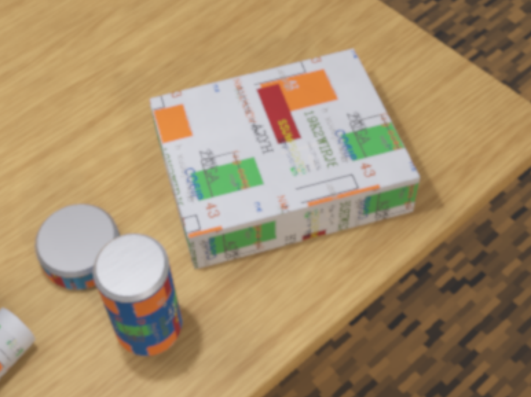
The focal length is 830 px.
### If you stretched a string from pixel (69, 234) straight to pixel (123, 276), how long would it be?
15 cm

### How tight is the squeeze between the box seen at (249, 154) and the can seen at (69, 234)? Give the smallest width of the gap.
6 cm

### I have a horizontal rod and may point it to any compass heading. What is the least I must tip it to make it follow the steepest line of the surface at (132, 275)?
0 deg

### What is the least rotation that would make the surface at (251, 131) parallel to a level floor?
0 deg

